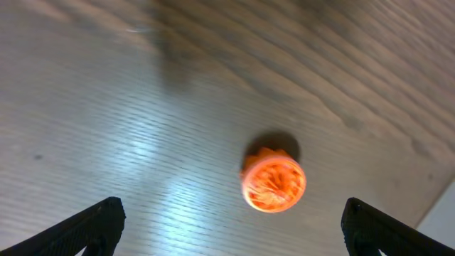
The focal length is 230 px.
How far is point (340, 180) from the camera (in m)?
0.230
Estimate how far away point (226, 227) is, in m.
0.227
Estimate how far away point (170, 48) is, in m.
0.165
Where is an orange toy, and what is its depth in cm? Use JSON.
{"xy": [274, 180], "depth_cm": 18.7}
